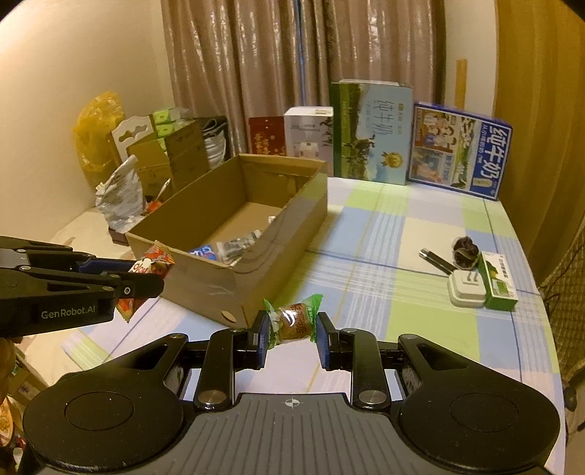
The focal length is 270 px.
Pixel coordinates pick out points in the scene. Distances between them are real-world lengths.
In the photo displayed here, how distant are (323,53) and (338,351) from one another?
5.354ft

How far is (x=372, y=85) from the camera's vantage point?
0.55m

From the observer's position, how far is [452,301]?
1.251 ft

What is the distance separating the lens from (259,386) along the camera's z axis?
310 mm

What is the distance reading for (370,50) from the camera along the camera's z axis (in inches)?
44.93

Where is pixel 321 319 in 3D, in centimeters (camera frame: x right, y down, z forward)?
(1.4, 3.1, 12.5)

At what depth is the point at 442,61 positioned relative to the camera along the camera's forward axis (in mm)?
1049

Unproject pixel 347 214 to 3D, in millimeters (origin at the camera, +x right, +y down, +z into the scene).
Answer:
(123, -85, 600)

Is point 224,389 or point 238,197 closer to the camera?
point 224,389

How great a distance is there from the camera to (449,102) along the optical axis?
1.05m

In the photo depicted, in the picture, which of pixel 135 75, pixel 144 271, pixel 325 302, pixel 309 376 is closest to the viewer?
pixel 144 271

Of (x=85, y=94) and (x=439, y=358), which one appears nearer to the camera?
(x=439, y=358)

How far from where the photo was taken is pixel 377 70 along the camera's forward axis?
1.20 meters

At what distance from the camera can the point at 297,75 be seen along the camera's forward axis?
1.37 metres

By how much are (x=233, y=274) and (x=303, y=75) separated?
1.49m

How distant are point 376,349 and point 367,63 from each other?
160.5 cm

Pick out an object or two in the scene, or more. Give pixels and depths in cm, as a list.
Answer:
- cardboard box (270,251): 36.9 cm
- red candy packet (151,264): 19.3 cm
- checked tablecloth (402,255): 48.3 cm

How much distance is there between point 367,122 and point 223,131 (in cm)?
128.8
